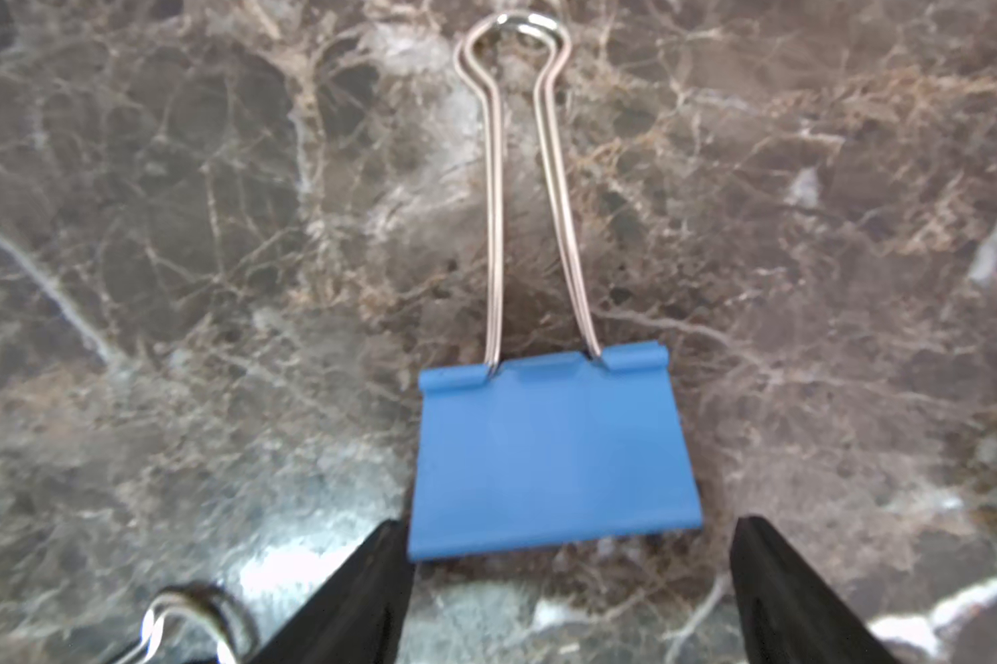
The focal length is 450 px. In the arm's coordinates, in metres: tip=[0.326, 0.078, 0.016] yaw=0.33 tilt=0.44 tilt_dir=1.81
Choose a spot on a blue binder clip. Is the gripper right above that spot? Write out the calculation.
Blue binder clip: at (552, 458)
Going straight down, the gripper lands at: (568, 530)
Gap right in the picture ≈ -0.004 m
Gap up in the picture ≈ 0.022 m
Picture right, in the arm's axes = (cos(yaw), sin(yaw)) = (cos(0.33), sin(0.33)) = (0.946, 0.324)
Picture up, in the arm's axes = (-sin(yaw), cos(yaw)) = (-0.324, 0.946)
Move = gap right × picture right + gap up × picture up = -0.004 × (0.946, 0.324) + 0.022 × (-0.324, 0.946) = (-0.011, 0.020) m
Goal = tip + move = (0.326, 0.078) + (-0.011, 0.020) = (0.315, 0.098) m
Distance to move = √((-0.011)² + 0.020²) = 0.023 m
Lined up (within 0.02 m)? 0.023 ≥ 0.02, so no
